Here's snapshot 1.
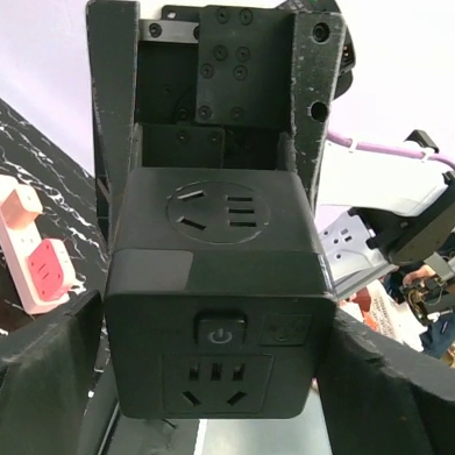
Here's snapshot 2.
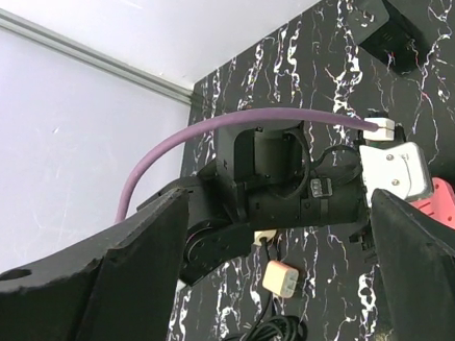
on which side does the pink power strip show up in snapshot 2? right
